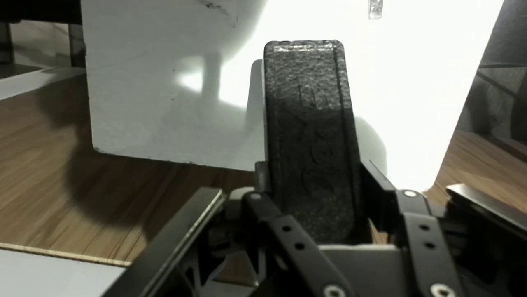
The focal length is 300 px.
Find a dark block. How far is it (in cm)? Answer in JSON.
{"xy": [306, 90], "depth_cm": 16.9}
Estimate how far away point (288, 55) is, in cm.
17.7
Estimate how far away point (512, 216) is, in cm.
10.8
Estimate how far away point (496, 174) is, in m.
0.81
